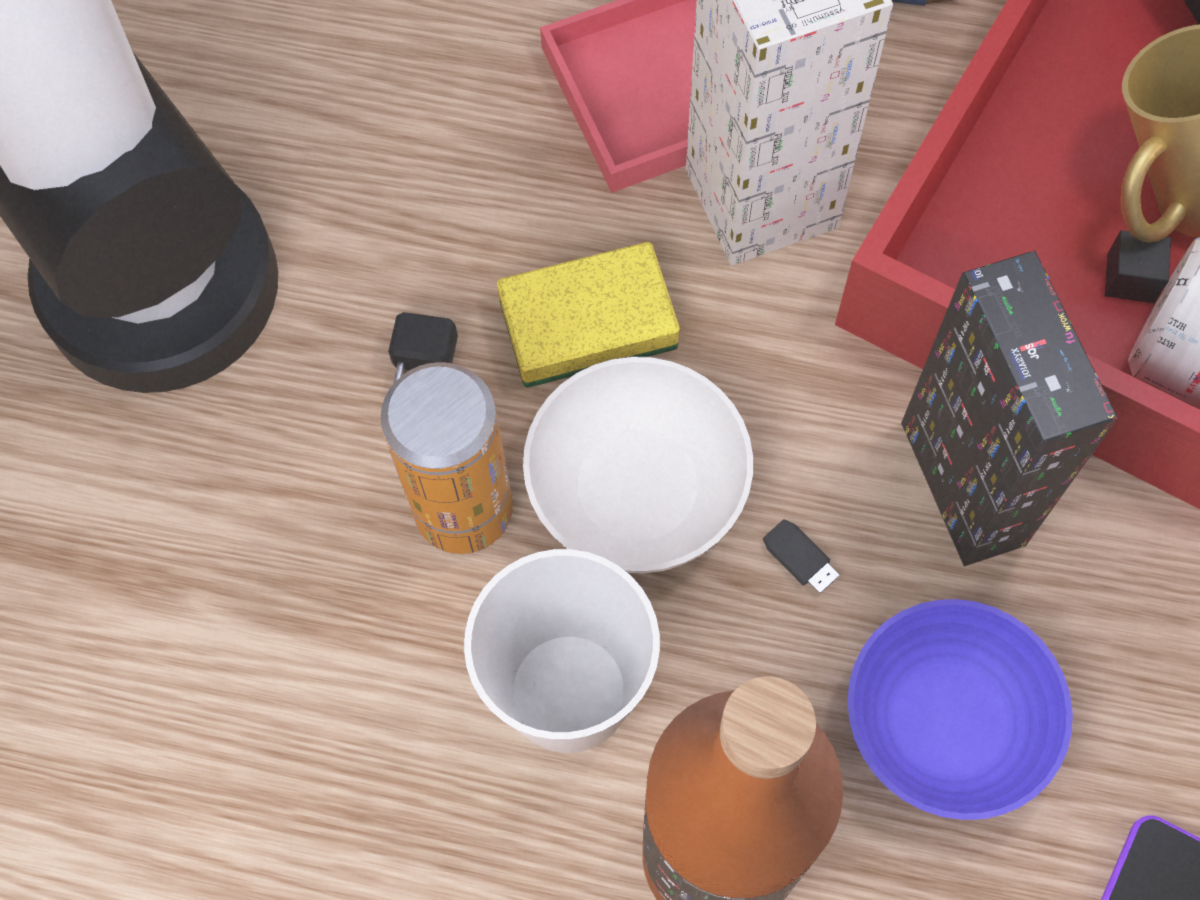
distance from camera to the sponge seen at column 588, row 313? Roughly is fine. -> Roughly 89 centimetres
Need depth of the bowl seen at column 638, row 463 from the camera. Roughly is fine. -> Roughly 88 centimetres
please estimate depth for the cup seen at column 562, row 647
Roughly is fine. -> Roughly 84 centimetres
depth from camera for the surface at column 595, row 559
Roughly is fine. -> Roughly 76 centimetres
